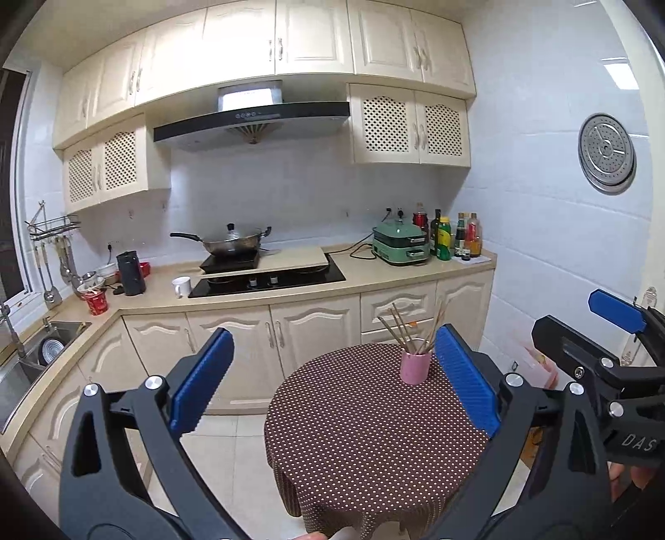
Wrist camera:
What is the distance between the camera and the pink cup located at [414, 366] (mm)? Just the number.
599

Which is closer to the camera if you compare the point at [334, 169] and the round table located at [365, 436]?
round table located at [365, 436]

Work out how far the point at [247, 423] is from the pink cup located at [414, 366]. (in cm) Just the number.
112.3

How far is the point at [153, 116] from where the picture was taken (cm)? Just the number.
99.3

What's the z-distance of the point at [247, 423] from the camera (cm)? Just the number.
117.2

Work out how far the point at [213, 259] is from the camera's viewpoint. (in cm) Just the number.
119.6

